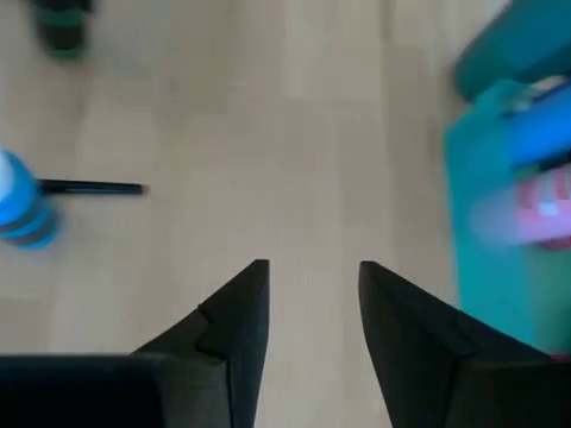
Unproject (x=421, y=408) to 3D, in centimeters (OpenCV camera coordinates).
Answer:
(2.5, 3.6, 7.1)

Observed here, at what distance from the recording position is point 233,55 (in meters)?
0.303

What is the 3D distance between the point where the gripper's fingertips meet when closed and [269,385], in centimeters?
17.3

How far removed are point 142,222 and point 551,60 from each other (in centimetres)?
33.2

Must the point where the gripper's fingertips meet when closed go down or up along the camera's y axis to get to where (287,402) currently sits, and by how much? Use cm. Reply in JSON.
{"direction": "down", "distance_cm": 10.6}

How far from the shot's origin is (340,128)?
321 millimetres

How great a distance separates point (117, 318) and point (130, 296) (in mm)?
14

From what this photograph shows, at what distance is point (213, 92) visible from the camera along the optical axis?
0.289 meters

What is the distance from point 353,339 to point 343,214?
0.093 meters

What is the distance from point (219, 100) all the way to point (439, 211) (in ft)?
0.678

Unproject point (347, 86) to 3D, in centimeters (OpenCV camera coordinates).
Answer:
(5.4, -11.1, 33.4)

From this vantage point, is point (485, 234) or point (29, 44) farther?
point (485, 234)

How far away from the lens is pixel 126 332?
9.12 inches

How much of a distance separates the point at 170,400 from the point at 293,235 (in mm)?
249

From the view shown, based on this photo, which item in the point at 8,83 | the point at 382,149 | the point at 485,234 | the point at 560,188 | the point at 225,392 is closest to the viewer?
the point at 225,392

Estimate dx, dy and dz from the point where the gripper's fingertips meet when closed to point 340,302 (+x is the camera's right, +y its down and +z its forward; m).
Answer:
(0.031, 0.047, 0.174)

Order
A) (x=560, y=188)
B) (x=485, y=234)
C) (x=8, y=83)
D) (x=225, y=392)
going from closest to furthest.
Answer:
1. (x=225, y=392)
2. (x=8, y=83)
3. (x=560, y=188)
4. (x=485, y=234)

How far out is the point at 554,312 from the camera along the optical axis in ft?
1.157

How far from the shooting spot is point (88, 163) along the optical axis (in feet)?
0.811

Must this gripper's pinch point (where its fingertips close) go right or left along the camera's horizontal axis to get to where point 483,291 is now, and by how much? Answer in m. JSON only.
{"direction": "right", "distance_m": 0.142}

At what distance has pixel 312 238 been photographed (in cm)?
28.8

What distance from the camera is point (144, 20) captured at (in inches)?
11.18

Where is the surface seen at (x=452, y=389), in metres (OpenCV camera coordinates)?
(0.026, 0.028, 0.061)

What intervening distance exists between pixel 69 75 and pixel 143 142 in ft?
0.214

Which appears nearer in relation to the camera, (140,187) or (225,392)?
(225,392)

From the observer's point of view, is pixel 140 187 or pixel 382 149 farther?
pixel 382 149

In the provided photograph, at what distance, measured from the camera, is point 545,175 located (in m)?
0.285
